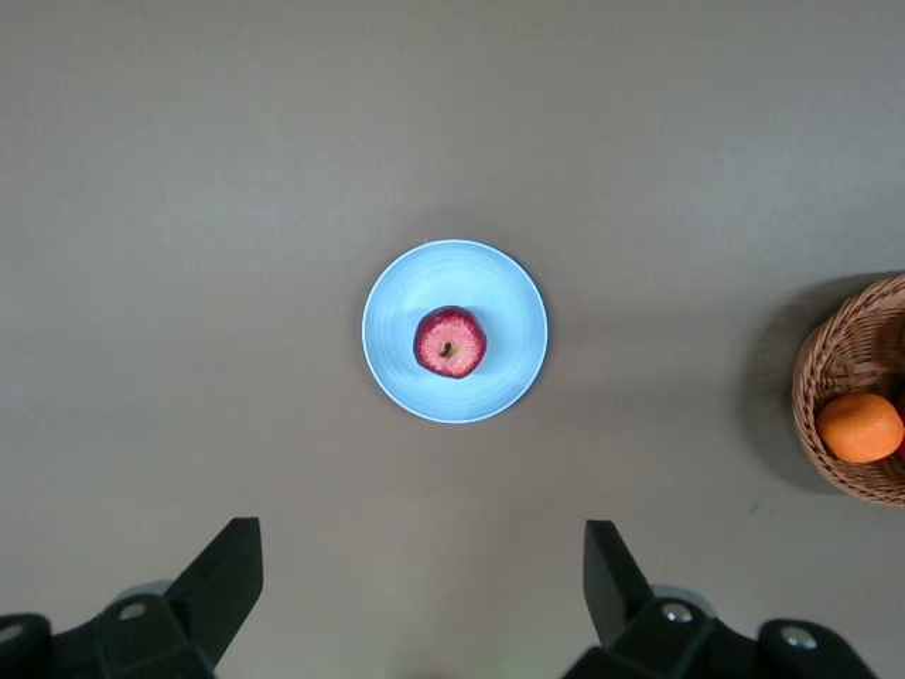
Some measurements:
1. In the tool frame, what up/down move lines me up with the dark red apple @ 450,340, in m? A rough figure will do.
0.04 m up.
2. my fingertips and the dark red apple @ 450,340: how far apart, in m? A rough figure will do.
Approximately 0.37 m.
